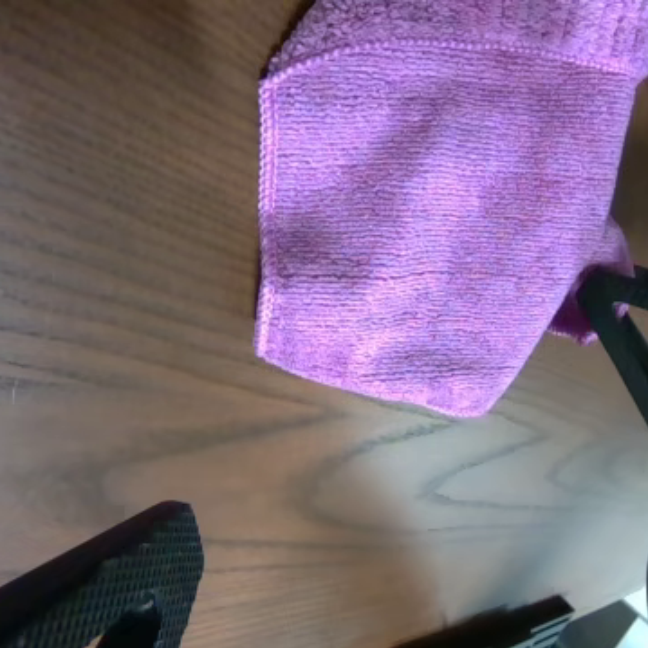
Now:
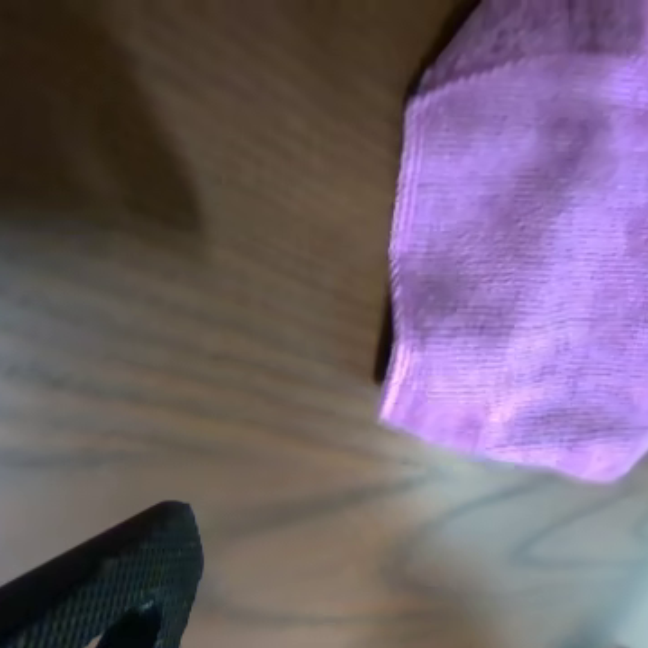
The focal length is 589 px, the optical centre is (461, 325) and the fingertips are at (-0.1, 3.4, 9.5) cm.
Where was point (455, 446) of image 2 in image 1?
[328, 381]
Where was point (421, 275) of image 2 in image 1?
[287, 231]
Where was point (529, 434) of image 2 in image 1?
[393, 370]
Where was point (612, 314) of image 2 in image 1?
[468, 268]
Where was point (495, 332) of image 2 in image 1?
[353, 280]
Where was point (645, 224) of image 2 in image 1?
[495, 189]
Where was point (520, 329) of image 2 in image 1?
[378, 278]
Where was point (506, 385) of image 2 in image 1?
[368, 326]
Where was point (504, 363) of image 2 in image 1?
[364, 307]
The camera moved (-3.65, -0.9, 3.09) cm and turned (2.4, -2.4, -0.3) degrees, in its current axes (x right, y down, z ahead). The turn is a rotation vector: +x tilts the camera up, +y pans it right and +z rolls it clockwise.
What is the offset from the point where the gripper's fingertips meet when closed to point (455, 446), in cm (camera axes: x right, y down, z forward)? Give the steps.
Same point in image 1: (328, 381)
Lens distortion: small
Corrected for the turn = (328, 381) rotated by (-2.4, 2.4, 0.3) degrees = (353, 405)
Shift in x = 353 - 455 = -102 px
Pixels from centre = 353 - 461 = -108 px
Depth = (focal length · move right - pixels from centre · move ahead) / shift = (589 · (-3.65) - (-108) · 3.09) / (-102) = (-2149.85 - (-333.72)) / (-102) = -1816.13 / (-102) = 17.8 cm
Right of the camera = (x - centre x) · depth / focal length = (455 - 461) · 17.8 / 589 = -0.2 cm
Down from the camera = (y - centre y) · depth / focal length = (446 - 325) · 17.8 / 589 = 3.7 cm
From the fingertips = (right, down, depth) - fingertips = (-0.2, 3.7, 17.8) - (-0.1, 3.4, 9.5) = (-0.1, 0.3, 8.3) cm
Between the fingers? no
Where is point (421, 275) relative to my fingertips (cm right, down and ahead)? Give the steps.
Same point in image 1: (287, 231)
Lens distortion: small
Corrected for the turn = (287, 231) rotated by (-2.4, 2.4, 0.3) degrees = (315, 256)
Shift in x = 315 - 421 = -106 px
Pixels from centre = 315 - 461 = -146 px
Depth = (focal length · move right - pixels from centre · move ahead) / shift = (589 · (-3.65) - (-146) · 3.09) / (-106) = (-2149.85 - (-451.14)) / (-106) = -1698.71 / (-106) = 16.0 cm
Right of the camera = (x - centre x) · depth / focal length = (421 - 461) · 16.0 / 589 = -1.1 cm
Down from the camera = (y - centre y) · depth / focal length = (275 - 325) · 16.0 / 589 = -1.4 cm
From the fingertips = (right, down, depth) - fingertips = (-1.1, -1.4, 16.0) - (-0.1, 3.4, 9.5) = (-1.0, -4.8, 6.5) cm
Between the fingers? no
